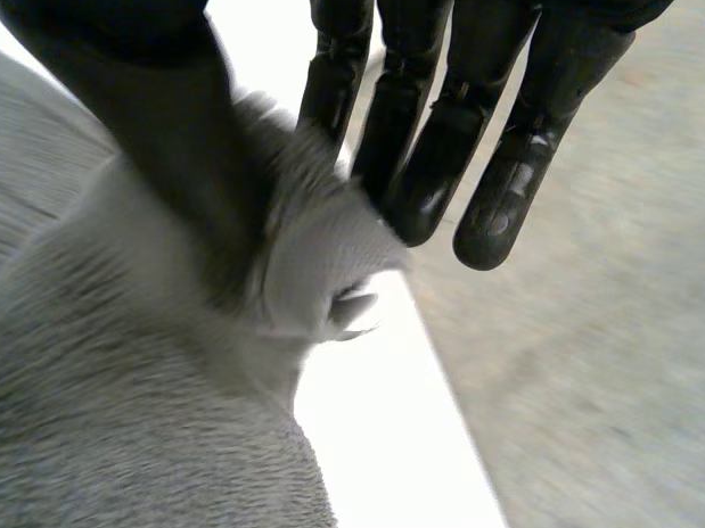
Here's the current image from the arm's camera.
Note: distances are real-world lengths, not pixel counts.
The point at [607, 365] to the point at [564, 437], how far?
9.9 centimetres or so.
Estimate, in the real 3D scene, the distance from the point at [554, 491] to the point at [467, 422].
Straight line: 12.1 centimetres.
What is the distance between the camera and the point at [564, 437]?
The point at [564, 437] sits about 53.2 centimetres away.
So how far away from us is the point at [607, 365] in this picture?
Approximately 52.8 centimetres.
How much distance lies between the point at [697, 390] and the point at [524, 232], point to point?
Best guess: 26.1 centimetres.
